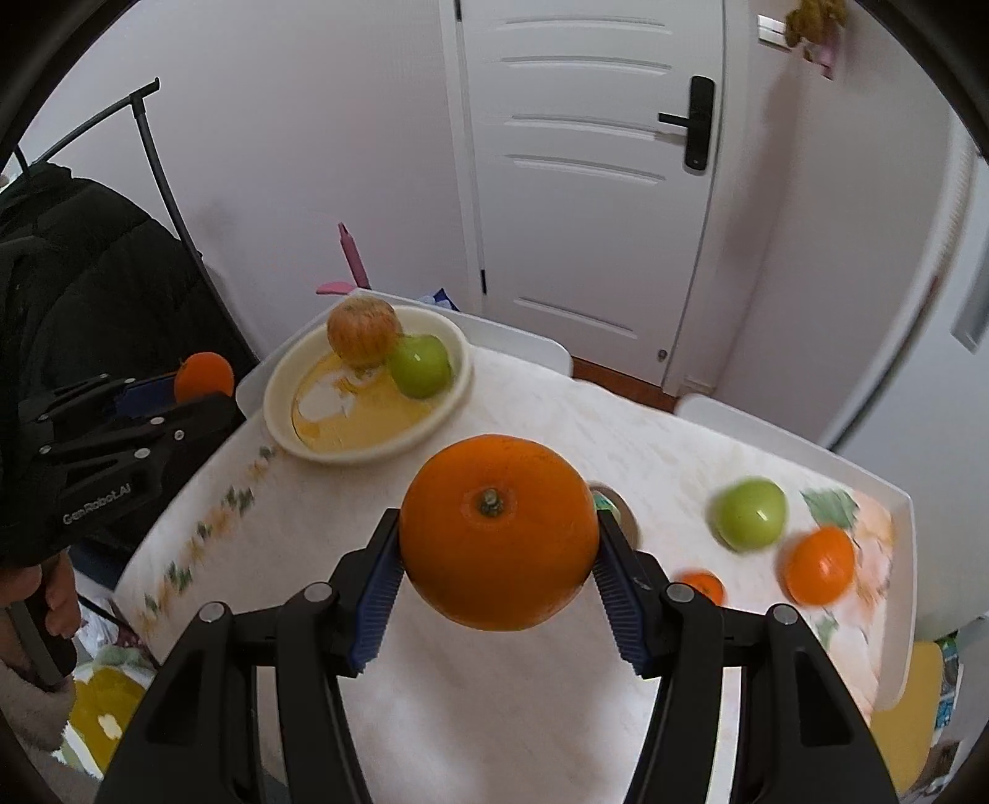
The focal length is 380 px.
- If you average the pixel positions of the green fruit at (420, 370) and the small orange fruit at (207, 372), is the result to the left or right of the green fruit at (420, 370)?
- left
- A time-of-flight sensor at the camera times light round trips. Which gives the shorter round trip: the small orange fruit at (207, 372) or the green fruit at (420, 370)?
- the small orange fruit
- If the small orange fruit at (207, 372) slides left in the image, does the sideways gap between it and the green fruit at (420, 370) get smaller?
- no
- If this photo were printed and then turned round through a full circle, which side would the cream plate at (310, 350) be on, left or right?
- left
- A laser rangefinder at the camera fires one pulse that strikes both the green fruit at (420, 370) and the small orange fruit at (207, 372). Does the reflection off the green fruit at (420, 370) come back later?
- yes
